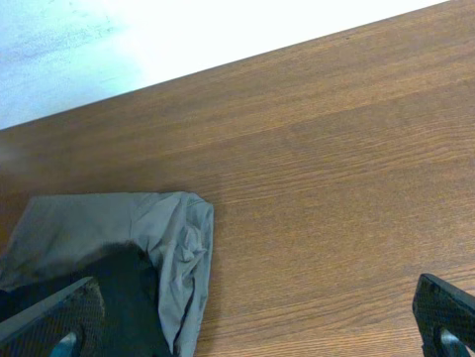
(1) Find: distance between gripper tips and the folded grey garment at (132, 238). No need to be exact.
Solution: 36 cm
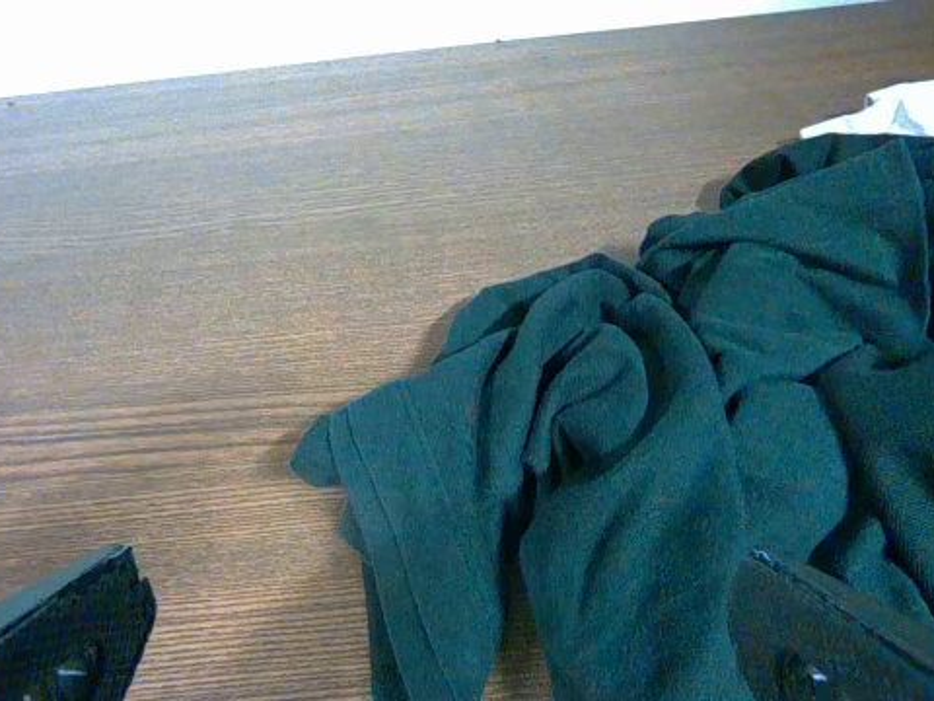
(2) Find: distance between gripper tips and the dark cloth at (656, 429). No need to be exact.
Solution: 11 cm
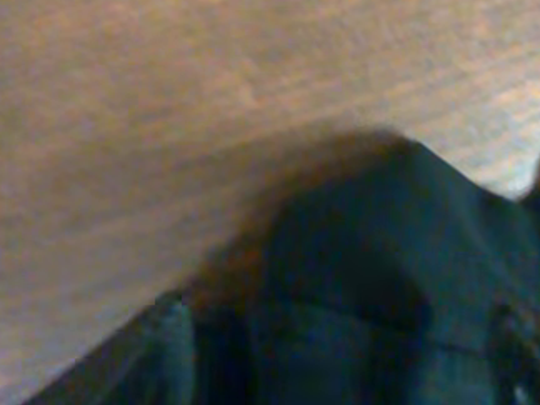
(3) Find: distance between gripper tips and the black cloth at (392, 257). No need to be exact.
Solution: 5 cm
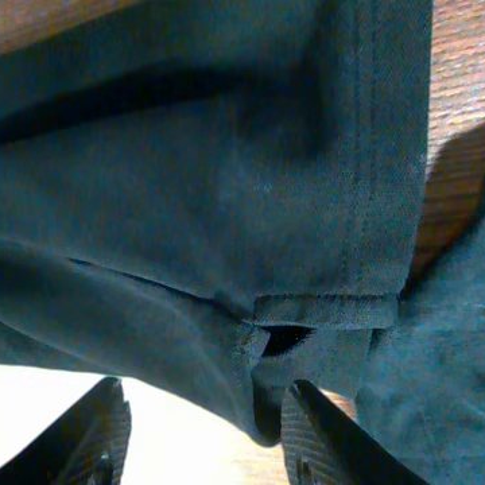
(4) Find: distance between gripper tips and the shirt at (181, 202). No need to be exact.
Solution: 8 cm
